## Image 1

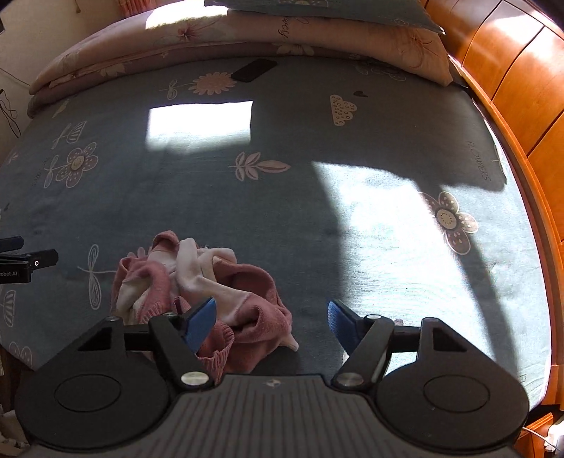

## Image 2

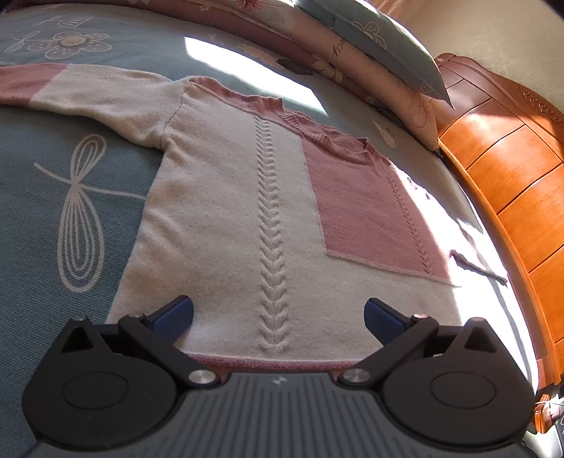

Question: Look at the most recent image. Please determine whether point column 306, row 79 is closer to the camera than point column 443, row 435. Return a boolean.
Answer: False

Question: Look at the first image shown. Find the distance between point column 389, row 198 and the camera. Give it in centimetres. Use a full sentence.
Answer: The camera sees point column 389, row 198 at a depth of 48.6 centimeters.

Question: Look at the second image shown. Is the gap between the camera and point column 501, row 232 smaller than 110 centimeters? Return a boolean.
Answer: True

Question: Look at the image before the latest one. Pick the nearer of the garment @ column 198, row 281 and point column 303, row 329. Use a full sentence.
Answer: The nearer to the camera, of the garment @ column 198, row 281 and point column 303, row 329, is the garment @ column 198, row 281.

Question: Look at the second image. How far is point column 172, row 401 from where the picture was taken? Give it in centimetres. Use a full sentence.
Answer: Point column 172, row 401 has a depth from the camera of 4.8 centimeters.

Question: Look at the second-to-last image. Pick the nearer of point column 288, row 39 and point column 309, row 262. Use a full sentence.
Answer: Out of point column 288, row 39 and point column 309, row 262, closest to the camera is point column 309, row 262.

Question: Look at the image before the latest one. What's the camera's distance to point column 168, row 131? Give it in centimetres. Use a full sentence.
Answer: The picture puts point column 168, row 131 at a depth of 60.7 centimeters.

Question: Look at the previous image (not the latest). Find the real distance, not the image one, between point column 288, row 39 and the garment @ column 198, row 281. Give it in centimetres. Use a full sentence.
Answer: Between point column 288, row 39 and the garment @ column 198, row 281, the distance is 79.6 centimeters.

